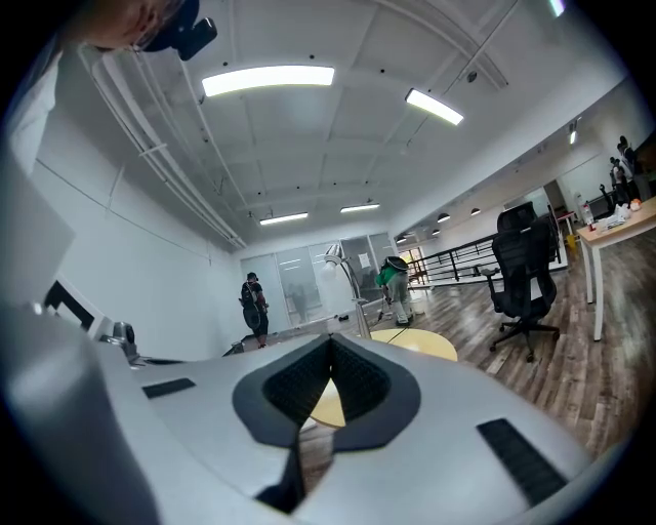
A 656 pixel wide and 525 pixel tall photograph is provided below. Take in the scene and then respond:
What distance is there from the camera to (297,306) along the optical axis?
452.3 centimetres

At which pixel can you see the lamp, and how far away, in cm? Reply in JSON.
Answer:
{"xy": [334, 260], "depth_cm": 49.9}

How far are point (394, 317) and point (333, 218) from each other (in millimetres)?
3774

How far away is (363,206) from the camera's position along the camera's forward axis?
13.932 ft

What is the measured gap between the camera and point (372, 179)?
175.13 inches

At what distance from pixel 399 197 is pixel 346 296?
3.770m

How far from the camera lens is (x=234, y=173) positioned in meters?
2.897

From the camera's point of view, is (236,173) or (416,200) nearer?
(236,173)

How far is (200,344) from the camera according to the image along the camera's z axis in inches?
78.03

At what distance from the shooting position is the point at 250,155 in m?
2.594

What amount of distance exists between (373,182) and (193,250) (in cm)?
516.7

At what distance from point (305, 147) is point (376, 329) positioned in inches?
152.73

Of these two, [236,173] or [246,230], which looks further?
[246,230]

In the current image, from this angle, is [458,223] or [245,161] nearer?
[245,161]

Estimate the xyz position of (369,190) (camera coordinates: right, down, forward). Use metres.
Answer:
(1.304, -2.159, 4.645)

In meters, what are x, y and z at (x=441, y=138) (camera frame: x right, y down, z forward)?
(2.747, -2.899, 2.716)

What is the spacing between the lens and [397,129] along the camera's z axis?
2675mm

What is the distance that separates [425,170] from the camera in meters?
3.506
